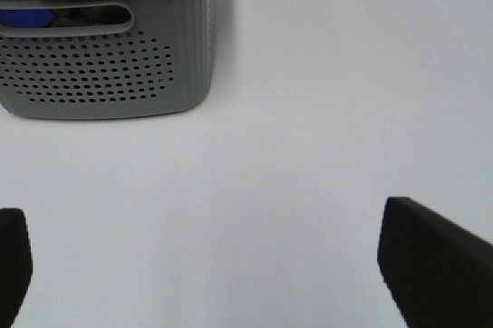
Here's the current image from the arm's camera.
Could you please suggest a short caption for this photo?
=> Grey perforated basket on a white surface
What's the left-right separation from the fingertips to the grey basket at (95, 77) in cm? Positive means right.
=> -9.7
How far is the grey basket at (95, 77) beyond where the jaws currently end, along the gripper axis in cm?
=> 31.3
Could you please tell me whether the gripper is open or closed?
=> The gripper is open, with its two dark fingers spread wide apart.
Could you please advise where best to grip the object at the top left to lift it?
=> By its rim or handle opening
